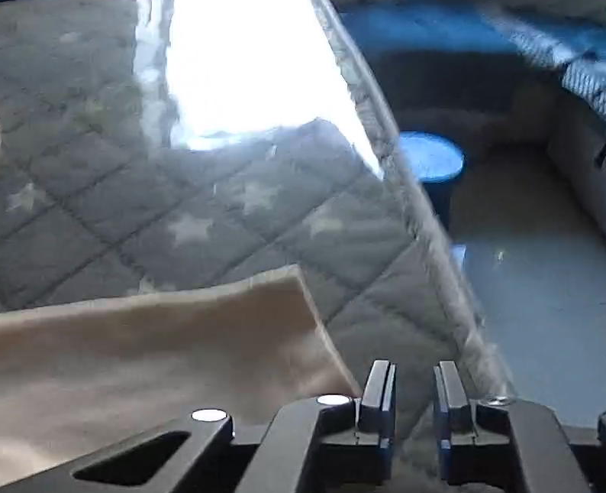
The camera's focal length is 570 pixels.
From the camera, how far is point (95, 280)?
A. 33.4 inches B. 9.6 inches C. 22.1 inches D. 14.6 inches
B. 9.6 inches
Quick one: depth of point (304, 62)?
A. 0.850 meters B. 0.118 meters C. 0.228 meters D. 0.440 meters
D. 0.440 meters
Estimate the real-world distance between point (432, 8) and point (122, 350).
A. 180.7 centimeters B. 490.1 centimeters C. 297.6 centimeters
A. 180.7 centimeters
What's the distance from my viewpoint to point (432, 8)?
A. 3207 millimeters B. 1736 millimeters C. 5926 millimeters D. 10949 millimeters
B. 1736 millimeters
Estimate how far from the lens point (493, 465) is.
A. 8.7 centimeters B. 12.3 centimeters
A. 8.7 centimeters
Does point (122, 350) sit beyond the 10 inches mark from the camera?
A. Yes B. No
B. No
